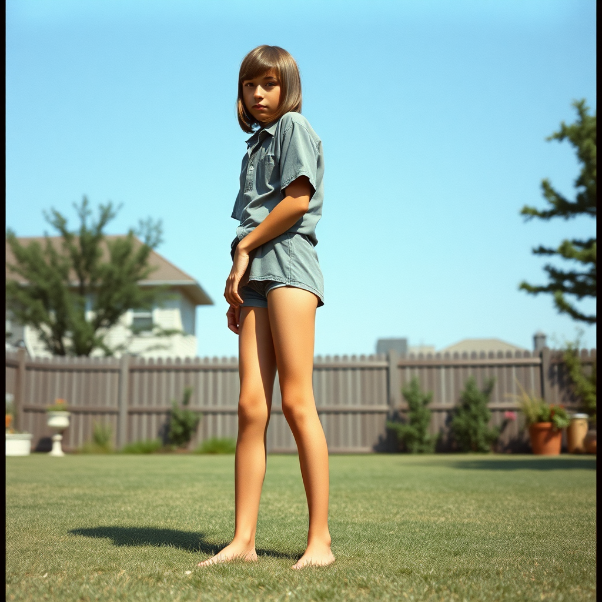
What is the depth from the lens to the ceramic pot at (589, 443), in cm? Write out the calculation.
Edge pixels: (590, 429), (590, 453)
Physical size parallel to the image plane ≈ 37.1 cm
Apparent size = 453 - 429 = 24 px
Focal length ≈ 660 px
Distance = focal length * physical size / apparent size = 660 * 37.1 / 24 = 1020.2 cm
